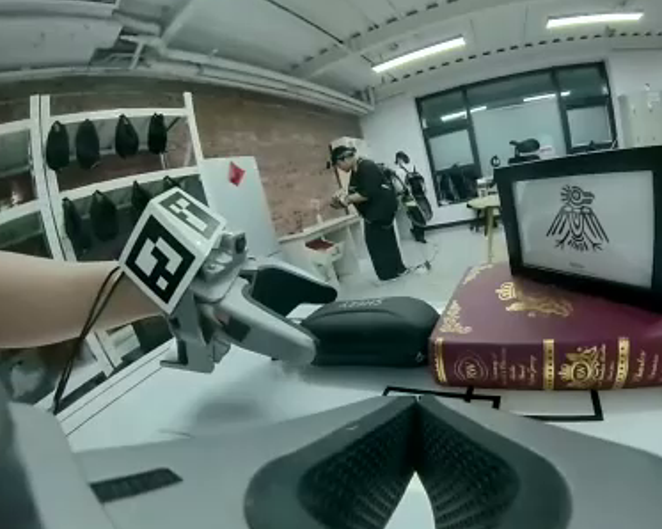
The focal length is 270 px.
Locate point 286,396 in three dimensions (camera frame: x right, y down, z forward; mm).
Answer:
(-49, 129, 259)

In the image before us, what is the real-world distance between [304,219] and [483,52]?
394.1cm

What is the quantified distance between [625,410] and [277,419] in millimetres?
271

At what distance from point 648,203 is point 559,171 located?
0.232 ft

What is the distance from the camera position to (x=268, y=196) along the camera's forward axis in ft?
10.708

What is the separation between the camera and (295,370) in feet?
0.987

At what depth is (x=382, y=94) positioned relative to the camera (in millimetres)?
4645

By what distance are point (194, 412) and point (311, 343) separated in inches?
7.28

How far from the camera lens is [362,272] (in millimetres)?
3420

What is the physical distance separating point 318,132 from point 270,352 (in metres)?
4.395

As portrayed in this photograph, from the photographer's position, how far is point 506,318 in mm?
167

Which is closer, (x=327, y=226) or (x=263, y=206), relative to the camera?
(x=263, y=206)

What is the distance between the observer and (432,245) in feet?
12.061

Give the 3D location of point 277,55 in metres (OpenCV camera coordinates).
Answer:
(-0.835, -2.582, 3.021)

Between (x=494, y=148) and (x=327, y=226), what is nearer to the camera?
(x=327, y=226)

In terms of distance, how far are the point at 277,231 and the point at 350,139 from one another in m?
2.079

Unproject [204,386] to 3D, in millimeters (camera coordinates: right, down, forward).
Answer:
(-168, 151, 335)

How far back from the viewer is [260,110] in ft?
10.582

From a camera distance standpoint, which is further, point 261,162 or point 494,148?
point 494,148

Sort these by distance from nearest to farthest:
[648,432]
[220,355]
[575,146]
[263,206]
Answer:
1. [648,432]
2. [220,355]
3. [263,206]
4. [575,146]

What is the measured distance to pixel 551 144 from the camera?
3217mm

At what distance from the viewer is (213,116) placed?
2729 millimetres

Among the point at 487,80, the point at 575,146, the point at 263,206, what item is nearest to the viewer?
the point at 263,206
